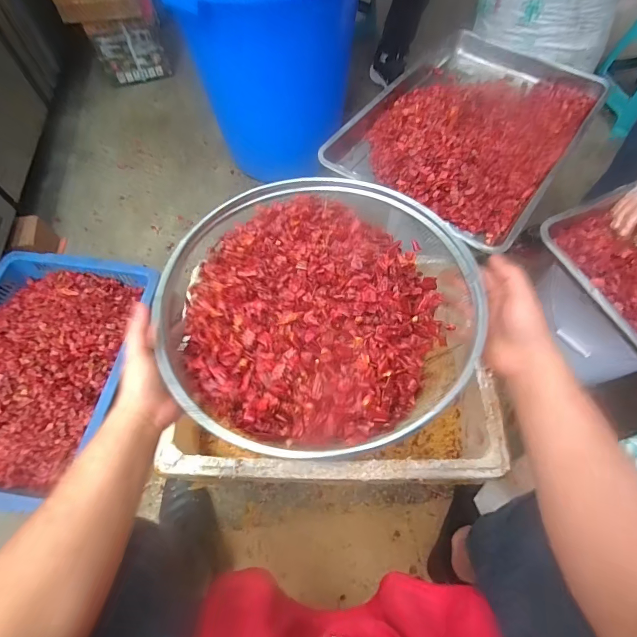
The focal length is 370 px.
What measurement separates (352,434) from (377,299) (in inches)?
6.51

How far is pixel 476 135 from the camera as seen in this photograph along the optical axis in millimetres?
712

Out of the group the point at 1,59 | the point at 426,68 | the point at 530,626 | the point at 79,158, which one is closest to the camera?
the point at 530,626

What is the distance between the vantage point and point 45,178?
1256 millimetres

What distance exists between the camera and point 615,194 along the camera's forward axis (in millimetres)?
659

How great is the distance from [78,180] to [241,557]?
1.32 metres

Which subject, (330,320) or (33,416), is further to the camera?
(33,416)

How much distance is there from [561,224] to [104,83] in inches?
68.73

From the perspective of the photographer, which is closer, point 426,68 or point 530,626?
point 530,626

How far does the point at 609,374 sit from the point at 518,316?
61.7cm

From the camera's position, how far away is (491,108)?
2.495ft

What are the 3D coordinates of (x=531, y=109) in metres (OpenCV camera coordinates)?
(0.454, -0.447, 0.783)

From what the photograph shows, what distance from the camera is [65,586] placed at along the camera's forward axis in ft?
0.97

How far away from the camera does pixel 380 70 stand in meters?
1.43

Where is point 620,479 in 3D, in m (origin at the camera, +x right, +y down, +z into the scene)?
(0.250, 0.133, 0.305)

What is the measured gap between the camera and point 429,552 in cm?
78.0

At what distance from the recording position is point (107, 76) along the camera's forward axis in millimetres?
1480

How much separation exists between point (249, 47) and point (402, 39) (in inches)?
27.75

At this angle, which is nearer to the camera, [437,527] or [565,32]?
[437,527]

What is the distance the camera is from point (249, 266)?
0.49 metres

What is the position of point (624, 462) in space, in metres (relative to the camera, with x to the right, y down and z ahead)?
(0.261, 0.123, 0.313)

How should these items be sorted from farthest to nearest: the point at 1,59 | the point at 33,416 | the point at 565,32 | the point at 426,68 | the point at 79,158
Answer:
the point at 79,158 → the point at 565,32 → the point at 1,59 → the point at 426,68 → the point at 33,416

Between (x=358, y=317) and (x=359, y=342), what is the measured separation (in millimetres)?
36
